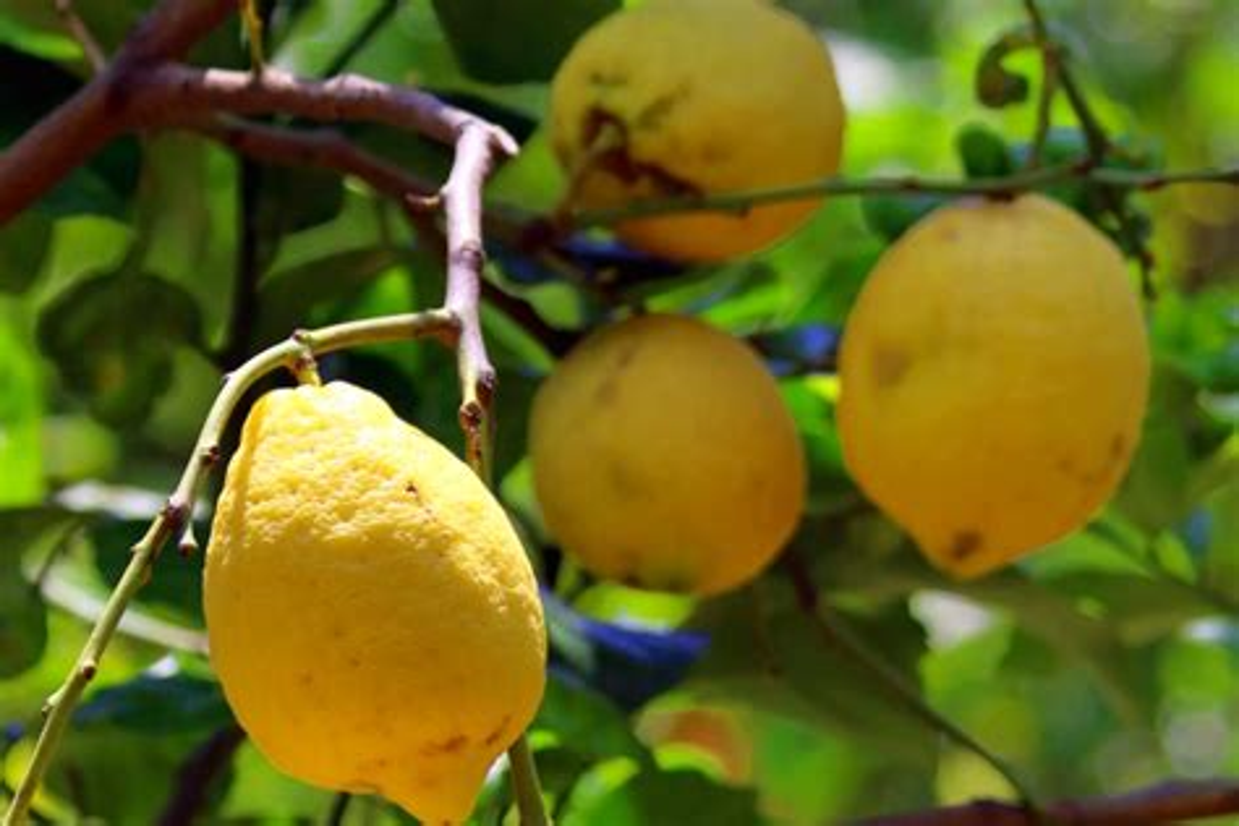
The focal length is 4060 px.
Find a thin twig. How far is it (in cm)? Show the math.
Pixel: (469, 283)
Endpoints: (469, 126), (487, 482)
Size in the image = sqrt((487 - 469)^2 + (482 - 126)^2) = 356 px
Real size ≈ 7.2 cm
Distance = focal length * real size / size in the image = 4060 * 7.2 / 356 = 82.1 cm
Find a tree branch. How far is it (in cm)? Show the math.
Pixel: (286, 100)
Endpoints: (129, 90), (511, 142)
Size in the image = sqrt((511 - 129)^2 + (142 - 90)^2) = 386 px
Real size ≈ 9.2 cm
Distance = focal length * real size / size in the image = 4060 * 9.2 / 386 = 96.8 cm
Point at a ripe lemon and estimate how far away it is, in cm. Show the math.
Pixel: (994, 380)
Endpoints: (958, 573), (1028, 197)
Size in the image = sqrt((1028 - 958)^2 + (573 - 197)^2) = 382 px
Real size ≈ 9.1 cm
Distance = focal length * real size / size in the image = 4060 * 9.1 / 382 = 96.7 cm
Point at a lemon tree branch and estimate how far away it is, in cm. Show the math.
Pixel: (895, 680)
Endpoints: (785, 568), (1039, 822)
Size in the image = sqrt((1039 - 785)^2 + (822 - 568)^2) = 359 px
Real size ≈ 9.9 cm
Distance = focal length * real size / size in the image = 4060 * 9.9 / 359 = 112.0 cm
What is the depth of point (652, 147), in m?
1.021
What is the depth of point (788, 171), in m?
1.029
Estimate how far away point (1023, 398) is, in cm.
95.6
